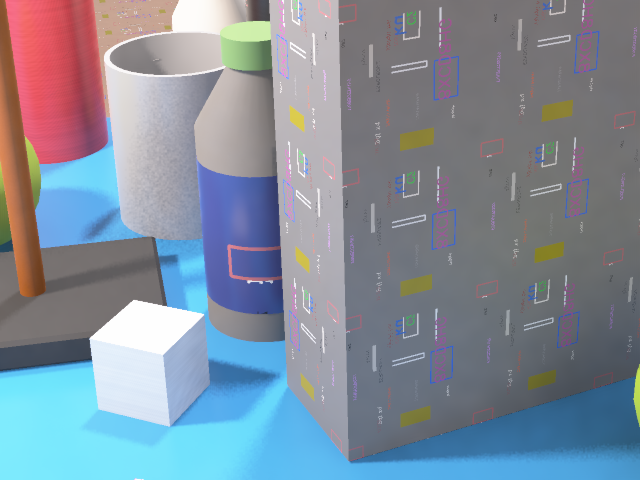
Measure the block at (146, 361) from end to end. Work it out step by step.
Physical size ≈ 5.4 cm
Opposite edges: (91, 351), (208, 374)
Size in the image = √((208 − 91)² + (374 − 351)²) = 119 px
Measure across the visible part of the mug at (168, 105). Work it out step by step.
Physical size ≈ 12.0 cm
Opposite edges: (161, 33), (182, 239)
Size in the image = √((182 − 161)² + (239 − 33)²) = 207 px
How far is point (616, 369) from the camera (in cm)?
55.4
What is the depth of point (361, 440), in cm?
50.9
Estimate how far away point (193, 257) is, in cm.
67.7
